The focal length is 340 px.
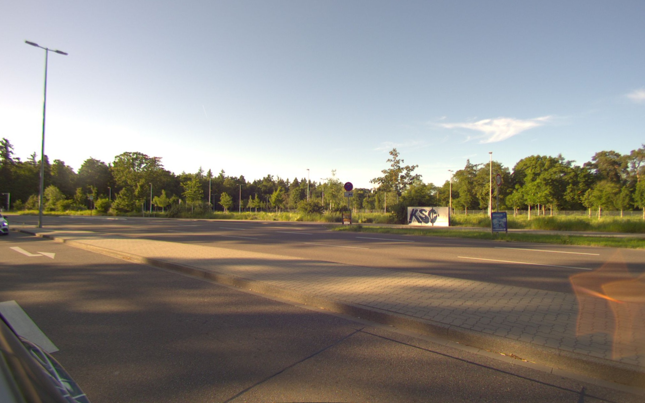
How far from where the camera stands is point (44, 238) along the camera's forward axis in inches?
644

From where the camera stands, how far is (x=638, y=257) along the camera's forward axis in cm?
925

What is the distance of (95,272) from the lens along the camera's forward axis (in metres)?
7.57

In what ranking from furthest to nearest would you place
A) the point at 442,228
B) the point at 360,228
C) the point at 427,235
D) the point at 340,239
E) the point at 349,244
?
the point at 442,228 > the point at 360,228 > the point at 427,235 > the point at 340,239 > the point at 349,244

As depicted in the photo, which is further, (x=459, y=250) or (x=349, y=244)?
(x=349, y=244)

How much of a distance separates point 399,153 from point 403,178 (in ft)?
7.35

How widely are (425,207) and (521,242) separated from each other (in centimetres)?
1148

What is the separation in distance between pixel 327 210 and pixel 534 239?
2082 centimetres

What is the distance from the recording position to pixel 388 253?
10.3 m

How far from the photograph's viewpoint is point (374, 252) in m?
10.6

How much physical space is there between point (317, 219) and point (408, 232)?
48.9 feet

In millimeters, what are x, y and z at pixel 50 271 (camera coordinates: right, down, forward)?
(-6323, 1632, 7941)

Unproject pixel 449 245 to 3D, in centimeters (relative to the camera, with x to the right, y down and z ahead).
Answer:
(485, 162, 1230)

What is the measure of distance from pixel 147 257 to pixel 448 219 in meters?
20.9

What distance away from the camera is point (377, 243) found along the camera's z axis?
13203 mm

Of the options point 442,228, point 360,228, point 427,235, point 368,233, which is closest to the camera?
point 427,235

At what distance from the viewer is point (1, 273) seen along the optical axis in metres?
7.81

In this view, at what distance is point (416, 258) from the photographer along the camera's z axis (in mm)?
9229

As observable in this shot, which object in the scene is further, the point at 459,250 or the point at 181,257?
the point at 459,250

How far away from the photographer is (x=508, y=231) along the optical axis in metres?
15.4

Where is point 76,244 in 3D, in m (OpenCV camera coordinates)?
(-9.26, 1.67, 12.87)

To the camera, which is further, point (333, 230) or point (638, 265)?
point (333, 230)

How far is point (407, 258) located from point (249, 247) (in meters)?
5.88
